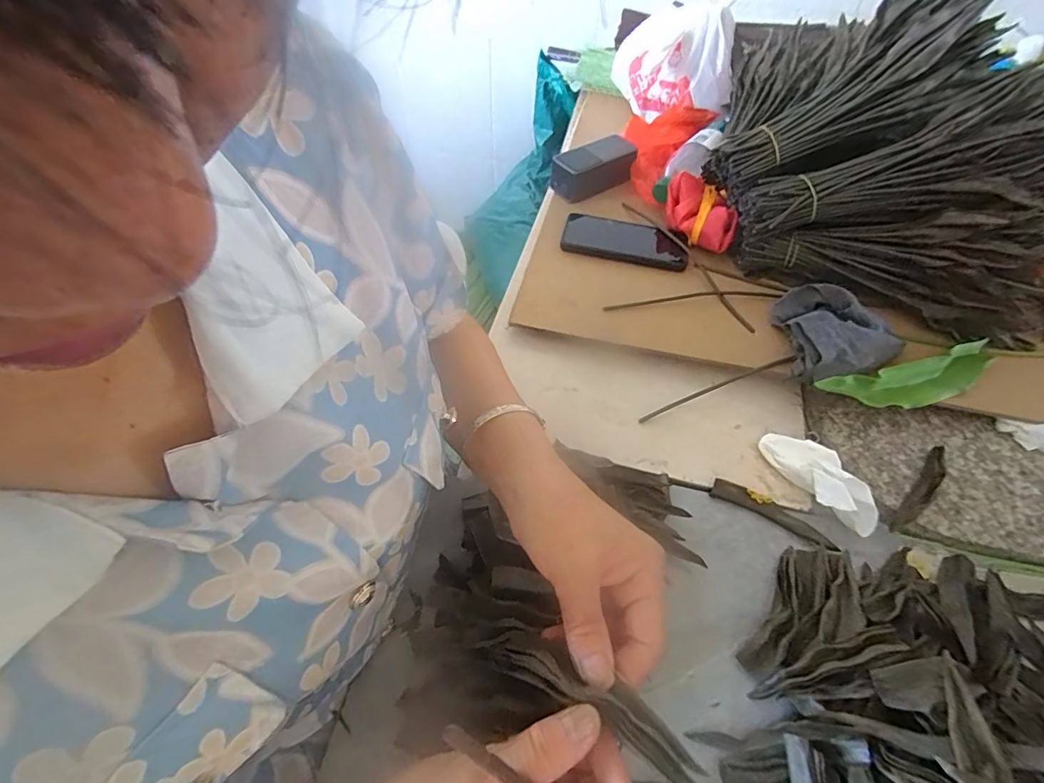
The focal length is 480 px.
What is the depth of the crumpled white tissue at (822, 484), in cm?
44.8
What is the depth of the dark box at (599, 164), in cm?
69.5
